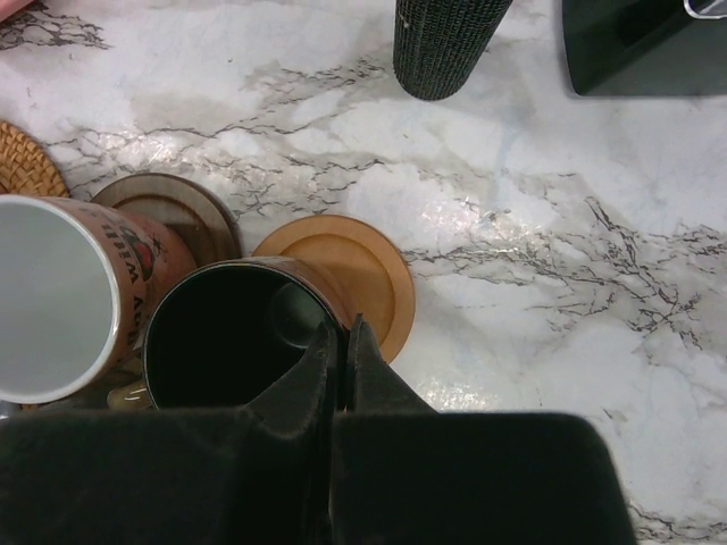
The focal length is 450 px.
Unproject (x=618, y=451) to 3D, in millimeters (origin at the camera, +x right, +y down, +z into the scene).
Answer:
(136, 95, 237)

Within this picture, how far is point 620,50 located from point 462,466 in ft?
0.683

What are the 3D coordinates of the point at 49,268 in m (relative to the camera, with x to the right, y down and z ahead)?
(-0.133, -0.003, 0.185)

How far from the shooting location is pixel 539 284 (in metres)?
0.229

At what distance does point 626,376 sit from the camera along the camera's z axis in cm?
23.3

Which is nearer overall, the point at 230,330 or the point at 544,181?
the point at 230,330

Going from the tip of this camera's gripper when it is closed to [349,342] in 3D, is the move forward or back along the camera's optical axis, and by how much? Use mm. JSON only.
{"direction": "back", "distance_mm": 21}

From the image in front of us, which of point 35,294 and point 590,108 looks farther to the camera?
point 590,108

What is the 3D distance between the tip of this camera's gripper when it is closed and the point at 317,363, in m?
0.044

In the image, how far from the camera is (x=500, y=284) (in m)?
0.230

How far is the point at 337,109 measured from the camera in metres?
0.224

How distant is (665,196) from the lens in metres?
0.222

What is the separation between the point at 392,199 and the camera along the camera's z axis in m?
0.227

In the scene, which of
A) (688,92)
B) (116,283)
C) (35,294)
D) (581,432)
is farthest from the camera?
(688,92)

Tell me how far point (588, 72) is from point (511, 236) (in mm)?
82

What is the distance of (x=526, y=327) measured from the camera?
0.232 meters

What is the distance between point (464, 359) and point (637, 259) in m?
0.102

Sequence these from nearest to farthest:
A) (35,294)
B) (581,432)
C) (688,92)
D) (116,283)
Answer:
(581,432) < (116,283) < (35,294) < (688,92)

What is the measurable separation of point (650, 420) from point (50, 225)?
294 mm

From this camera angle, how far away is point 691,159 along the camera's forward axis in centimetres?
22.0

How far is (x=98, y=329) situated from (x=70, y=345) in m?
0.018

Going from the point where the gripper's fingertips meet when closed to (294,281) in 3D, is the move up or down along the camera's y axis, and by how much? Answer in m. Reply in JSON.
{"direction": "up", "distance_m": 0.018}

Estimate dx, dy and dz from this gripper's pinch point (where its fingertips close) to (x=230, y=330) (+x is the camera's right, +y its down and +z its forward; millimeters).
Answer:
(-50, 4, 35)

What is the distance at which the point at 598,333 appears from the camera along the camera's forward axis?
0.231 m

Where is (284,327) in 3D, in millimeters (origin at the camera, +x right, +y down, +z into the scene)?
(-40, 25, 215)

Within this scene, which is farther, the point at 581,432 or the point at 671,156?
the point at 671,156

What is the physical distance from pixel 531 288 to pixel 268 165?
5.87 inches
